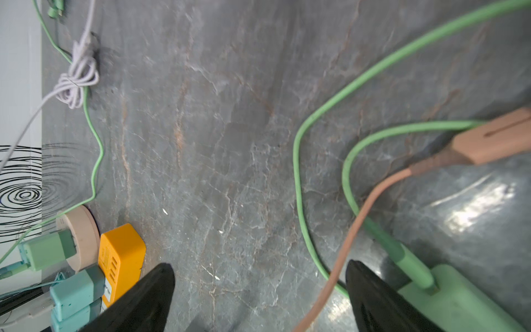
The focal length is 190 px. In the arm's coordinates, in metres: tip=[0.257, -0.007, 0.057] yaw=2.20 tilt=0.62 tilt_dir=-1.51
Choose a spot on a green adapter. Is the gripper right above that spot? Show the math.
Green adapter: pixel (460, 301)
Spot straight below the gripper: (291, 230)
Offset right in the image: about 0.082 m
Offset up in the image: about 0.000 m
Image right, in the arm's axes = (cos(yaw), sin(yaw)) = (cos(2.20), sin(2.20)) = (-0.589, 0.808)
Image up, in the arm's axes = (-sin(yaw), cos(yaw)) = (-0.808, -0.589)
Move = offset right * image right + offset up * image up = 0.082 * (-0.589, 0.808) + 0.000 * (-0.808, -0.589) = (-0.048, 0.066) m
New position = tip + move = (0.257, -0.007) + (-0.048, 0.066) = (0.209, 0.059) m
Length of the move = sqrt((-0.048)^2 + 0.066^2) = 0.082 m
Lined up (within 0.02 m)? 0.082 >= 0.02, so no
